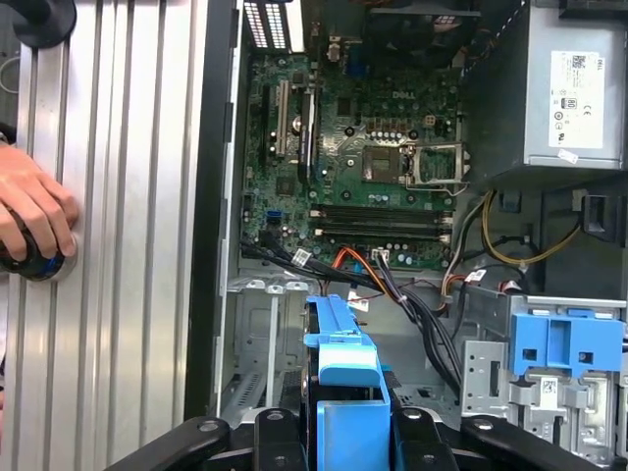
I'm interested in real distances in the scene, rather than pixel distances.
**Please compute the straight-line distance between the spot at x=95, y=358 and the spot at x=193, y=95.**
about 34.6 cm

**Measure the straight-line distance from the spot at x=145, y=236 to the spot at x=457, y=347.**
about 37.8 cm

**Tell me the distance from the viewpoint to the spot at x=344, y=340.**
about 13.2 cm

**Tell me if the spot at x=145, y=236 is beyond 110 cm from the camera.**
nope

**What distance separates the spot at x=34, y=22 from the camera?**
about 47.1 cm

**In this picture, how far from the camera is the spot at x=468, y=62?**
about 42.7 cm

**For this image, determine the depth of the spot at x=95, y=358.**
about 47.4 cm

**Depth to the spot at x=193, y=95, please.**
about 48.0 cm

